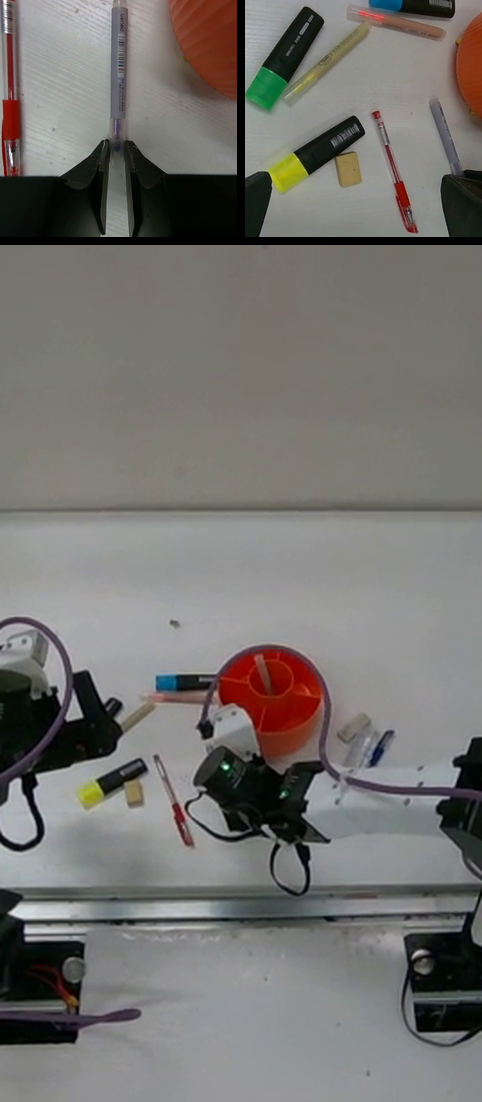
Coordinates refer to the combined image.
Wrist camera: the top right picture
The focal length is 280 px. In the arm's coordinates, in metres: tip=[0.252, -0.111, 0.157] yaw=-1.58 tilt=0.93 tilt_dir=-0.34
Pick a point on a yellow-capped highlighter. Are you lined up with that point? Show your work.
Yellow-capped highlighter: at (317, 153)
Going straight down, the gripper lands at: (306, 161)
Offset right in the image ≈ 0.010 m
Offset up in the image ≈ 0.008 m
Image right, in the arm's axes = (cos(yaw), sin(yaw)) = (cos(-1.58), sin(-1.58)) = (-0.009, -1.000)
Image up, in the arm's axes = (-sin(yaw), cos(yaw)) = (1.000, -0.009)
Move = offset right × image right + offset up × image up = 0.010 × (-0.009, -1.000) + 0.008 × (1.000, -0.009) = (0.008, -0.010) m
Goal = tip + move = (0.252, -0.111) + (0.008, -0.010) = (0.260, -0.121) m
Length of the move = √(0.008² + (-0.010)²) = 0.013 m
Lined up (within 0.02 m)? 0.013 < 0.02, so yes
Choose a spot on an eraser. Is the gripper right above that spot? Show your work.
Eraser: at (347, 169)
Going straight down, the gripper lands at: (306, 161)
Offset right in the image ≈ 0.042 m
Offset up in the image ≈ -0.009 m
Image right, in the arm's axes = (cos(yaw), sin(yaw)) = (cos(-1.58), sin(-1.58)) = (-0.009, -1.000)
Image up, in the arm's axes = (-sin(yaw), cos(yaw)) = (1.000, -0.009)
Move = offset right × image right + offset up × image up = 0.042 × (-0.009, -1.000) + (-0.009) × (1.000, -0.009) = (-0.009, -0.042) m
Goal = tip + move = (0.252, -0.111) + (-0.009, -0.042) = (0.243, -0.153) m
Length of the move = √((-0.009)² + (-0.042)²) = 0.043 m
Lined up (within 0.02 m)? 0.043 ≥ 0.02, so no
